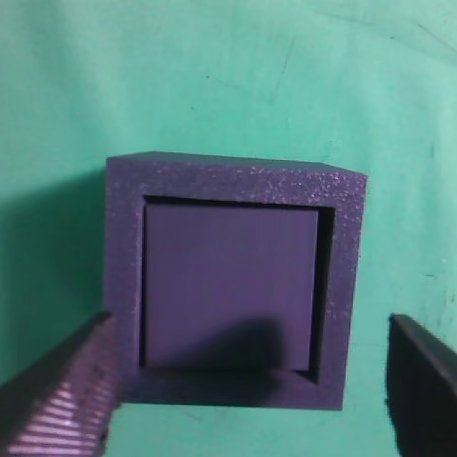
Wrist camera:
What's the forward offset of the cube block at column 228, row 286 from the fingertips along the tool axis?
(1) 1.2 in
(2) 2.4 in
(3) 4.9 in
(1)
